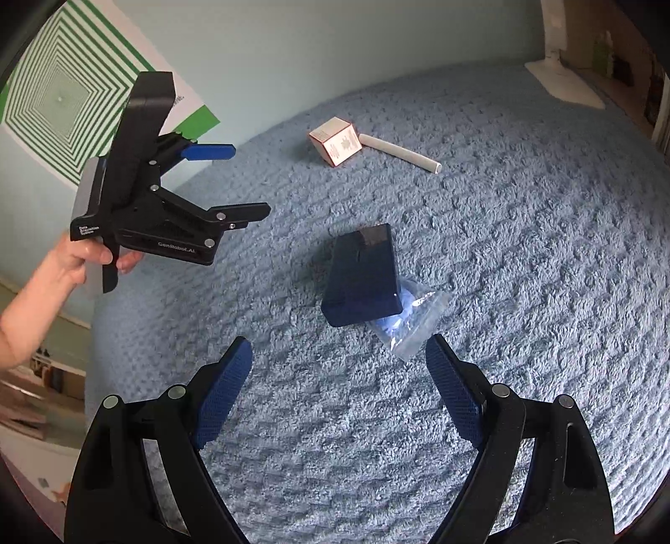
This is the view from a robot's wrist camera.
Which is closer: the surface at column 510, row 150, the surface at column 136, row 290? Reply in plain English.
Answer: Between the surface at column 510, row 150 and the surface at column 136, row 290, the one closer to the camera is the surface at column 510, row 150.
Which is closer: the surface at column 449, row 137, the surface at column 429, row 69? Reply in plain English.
Answer: Between the surface at column 449, row 137 and the surface at column 429, row 69, the one closer to the camera is the surface at column 449, row 137.
Which is closer: the surface at column 297, row 424, the surface at column 194, row 278? Reply in plain English.
Answer: Between the surface at column 297, row 424 and the surface at column 194, row 278, the one closer to the camera is the surface at column 297, row 424.
Along the viewing direction, how far away is the surface at column 316, row 158, in m? Reply in plain English.
Answer: The z-distance from the camera to the surface at column 316, row 158 is 0.333 meters.
need distance the surface at column 136, row 290 to the surface at column 316, row 158
Report lengths in m. Reply in plain English.
Answer: The 3D distance between the surface at column 136, row 290 and the surface at column 316, row 158 comes to 0.431 meters.
